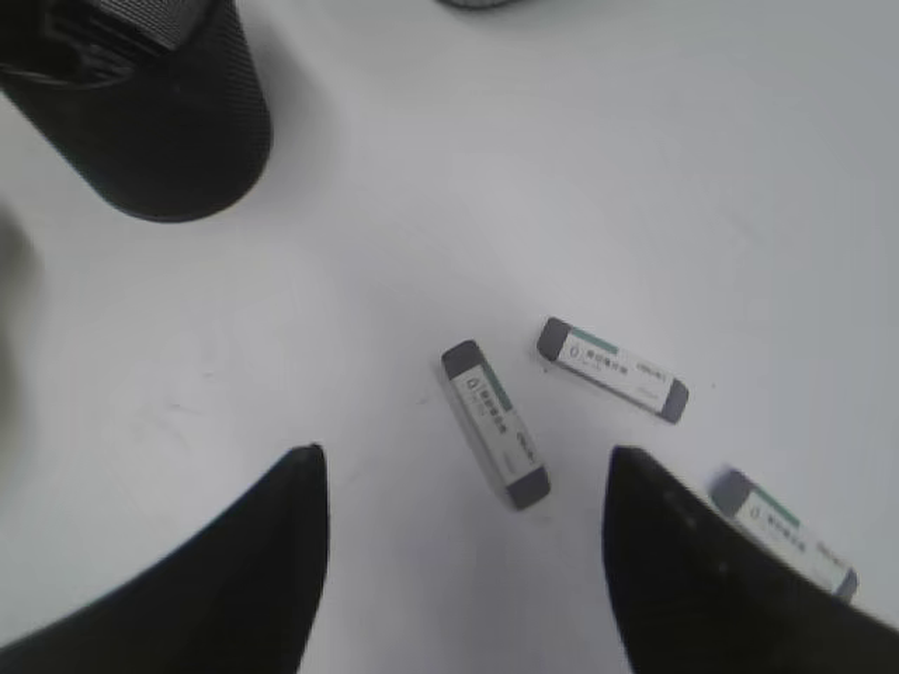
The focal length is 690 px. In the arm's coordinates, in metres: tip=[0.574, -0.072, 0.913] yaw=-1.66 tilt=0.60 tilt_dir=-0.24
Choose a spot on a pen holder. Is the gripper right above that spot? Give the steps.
Pen holder: at (148, 113)
Going straight down, the gripper lands at: (417, 488)
Gap right in the image ≈ -0.087 m
Gap up in the image ≈ 0.112 m
Image right, in the arm's axes = (cos(yaw), sin(yaw)) = (cos(-1.66), sin(-1.66)) = (-0.089, -0.996)
Image up, in the arm's axes = (-sin(yaw), cos(yaw)) = (0.996, -0.089)
Move = gap right × image right + gap up × image up = -0.087 × (-0.089, -0.996) + 0.112 × (0.996, -0.089) = (0.119, 0.077) m
Target = tip + move = (0.574, -0.072) + (0.119, 0.077) = (0.693, 0.005) m
Length of the move = √(0.119² + 0.077²) = 0.142 m
Lined up (within 0.02 m)? 0.142 ≥ 0.02, so no
